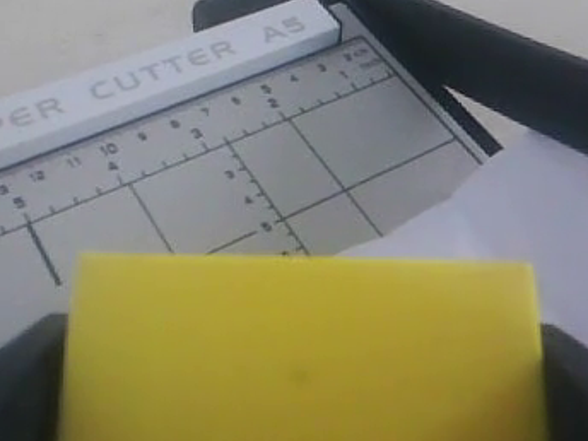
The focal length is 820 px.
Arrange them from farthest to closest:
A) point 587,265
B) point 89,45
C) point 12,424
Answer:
point 89,45 > point 587,265 > point 12,424

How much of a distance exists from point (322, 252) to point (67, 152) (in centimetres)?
7.6

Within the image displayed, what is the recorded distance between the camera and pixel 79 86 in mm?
232

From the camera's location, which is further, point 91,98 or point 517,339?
point 91,98

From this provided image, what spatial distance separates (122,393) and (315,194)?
0.132 meters

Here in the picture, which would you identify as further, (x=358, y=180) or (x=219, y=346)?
(x=358, y=180)

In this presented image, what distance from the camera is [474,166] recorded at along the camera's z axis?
23.2 cm

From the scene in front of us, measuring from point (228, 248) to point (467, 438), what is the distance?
120 millimetres

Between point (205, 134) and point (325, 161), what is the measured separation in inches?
1.38

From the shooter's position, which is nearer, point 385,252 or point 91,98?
point 385,252

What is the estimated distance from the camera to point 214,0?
0.882 ft

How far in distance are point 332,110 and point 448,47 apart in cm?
3.9

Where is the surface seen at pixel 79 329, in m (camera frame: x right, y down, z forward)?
(-0.026, 0.013, 0.101)

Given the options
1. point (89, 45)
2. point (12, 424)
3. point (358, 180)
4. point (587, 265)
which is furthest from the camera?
point (89, 45)

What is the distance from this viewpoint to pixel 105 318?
0.332 feet

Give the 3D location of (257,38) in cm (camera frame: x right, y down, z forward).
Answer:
(-1.1, -5.5, 24.8)

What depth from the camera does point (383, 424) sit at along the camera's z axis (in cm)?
9.8

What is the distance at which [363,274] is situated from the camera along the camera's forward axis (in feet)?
0.345

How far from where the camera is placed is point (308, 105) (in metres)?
0.243

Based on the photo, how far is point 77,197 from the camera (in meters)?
0.218

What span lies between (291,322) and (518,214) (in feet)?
0.401

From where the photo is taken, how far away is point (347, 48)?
0.258 metres

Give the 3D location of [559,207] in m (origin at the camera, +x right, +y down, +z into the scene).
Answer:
(0.067, -0.003, 0.207)
